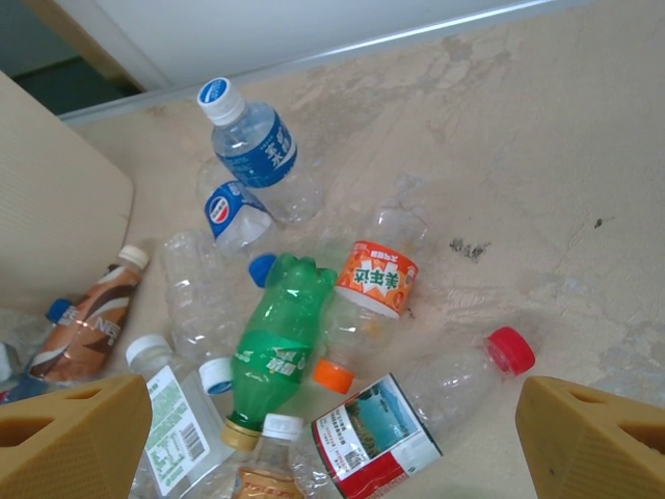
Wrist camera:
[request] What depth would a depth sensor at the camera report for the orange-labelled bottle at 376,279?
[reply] 308 mm
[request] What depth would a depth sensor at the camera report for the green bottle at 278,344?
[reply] 321 mm
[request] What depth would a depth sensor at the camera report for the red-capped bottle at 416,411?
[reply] 254 mm
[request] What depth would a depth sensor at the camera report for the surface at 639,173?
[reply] 321 mm
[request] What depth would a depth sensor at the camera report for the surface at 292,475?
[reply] 284 mm
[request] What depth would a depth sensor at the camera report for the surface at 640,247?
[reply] 299 mm
